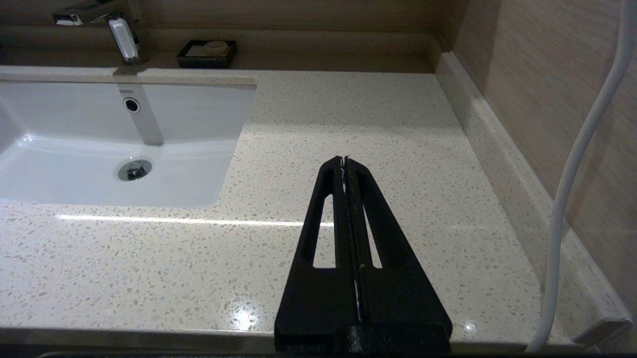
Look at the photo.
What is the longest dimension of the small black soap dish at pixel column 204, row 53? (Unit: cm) 10cm
